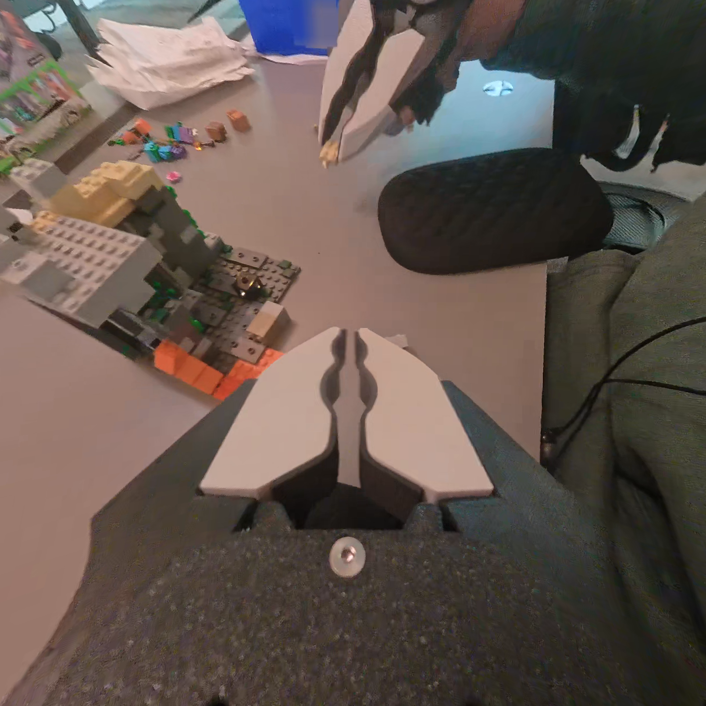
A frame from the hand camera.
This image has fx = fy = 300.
Q: Does the spot at (398,298) fall at a range of less than 31 cm from the camera?
1. No 2. Yes
A: 2
Q: Give the depth of the spot at (244,231) relative to the camera.
1. 29.3 cm 2. 16.7 cm 3. 9.6 cm 4. 5.5 cm
A: 1
Q: Estimate the distance between the camera and the spot at (50,186).
1. 32.3 cm 2. 15.8 cm 3. 7.7 cm 4. 3.8 cm
A: 2
Q: the spot at (595,227) vs the spot at (146,18), which is further away
1. the spot at (595,227) 2. the spot at (146,18)
A: 2
Q: How far is the spot at (196,257) from me, looking through this camera?
1. 95.0 cm 2. 49.1 cm 3. 183.9 cm 4. 25.4 cm
A: 4
Q: Is the spot at (274,280) less than 51 cm away from where the picture was taken?
1. No 2. Yes
A: 2
Q: What is the Euclidean distance between the spot at (595,227) and the spot at (50,186)?
1. 17.7 cm 2. 35.7 cm
A: 2
